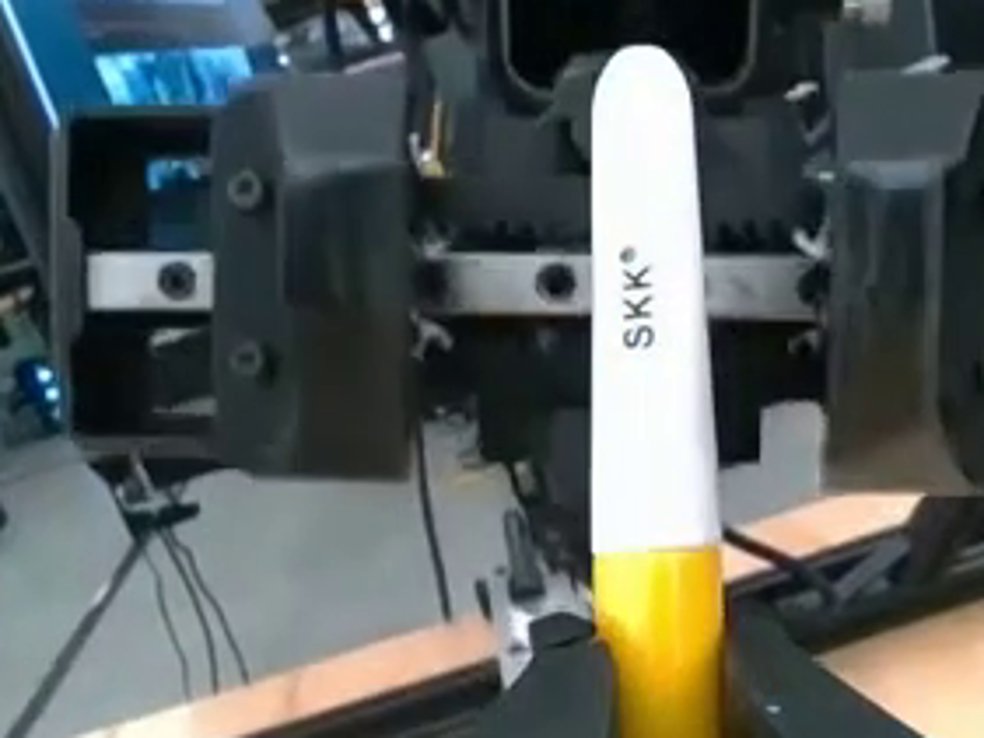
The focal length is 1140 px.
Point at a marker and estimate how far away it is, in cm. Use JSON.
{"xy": [649, 351], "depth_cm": 10.6}
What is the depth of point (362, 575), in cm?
310.2
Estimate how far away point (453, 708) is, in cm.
60.1
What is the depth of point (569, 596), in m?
0.674
